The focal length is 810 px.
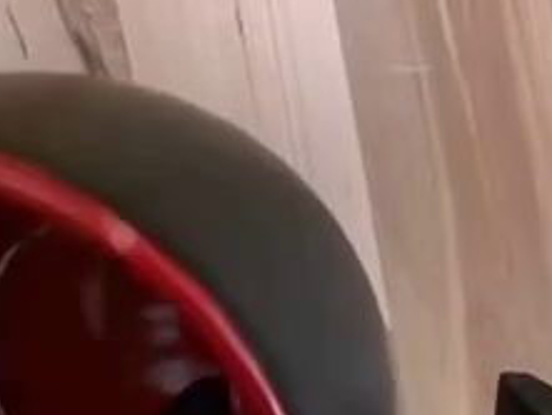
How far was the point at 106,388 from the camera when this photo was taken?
164 mm

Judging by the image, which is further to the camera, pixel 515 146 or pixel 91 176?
pixel 515 146

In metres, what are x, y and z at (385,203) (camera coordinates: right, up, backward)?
(0.023, 0.001, -0.172)

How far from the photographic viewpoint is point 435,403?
17.5 centimetres

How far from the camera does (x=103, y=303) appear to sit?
16.2cm

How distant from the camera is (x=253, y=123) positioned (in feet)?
0.566

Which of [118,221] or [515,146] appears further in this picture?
[515,146]

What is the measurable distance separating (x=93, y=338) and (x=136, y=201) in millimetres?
98

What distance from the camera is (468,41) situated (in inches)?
6.67

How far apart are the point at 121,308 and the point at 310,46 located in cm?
6.6

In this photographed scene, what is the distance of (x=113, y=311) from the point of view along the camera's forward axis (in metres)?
0.162

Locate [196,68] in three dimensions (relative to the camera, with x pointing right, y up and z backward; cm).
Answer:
(-1.7, 2.9, -17.2)

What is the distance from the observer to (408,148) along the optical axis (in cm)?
17.1

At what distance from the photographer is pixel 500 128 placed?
0.170 metres

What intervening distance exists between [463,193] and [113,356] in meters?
0.080

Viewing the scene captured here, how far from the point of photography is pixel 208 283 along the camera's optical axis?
0.227ft

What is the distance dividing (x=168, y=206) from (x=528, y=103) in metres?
0.114

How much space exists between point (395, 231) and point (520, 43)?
0.046 m

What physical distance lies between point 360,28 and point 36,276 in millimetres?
83

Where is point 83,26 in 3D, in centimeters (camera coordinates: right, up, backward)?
(-4.0, 3.7, -17.3)

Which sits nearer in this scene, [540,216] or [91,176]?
[91,176]
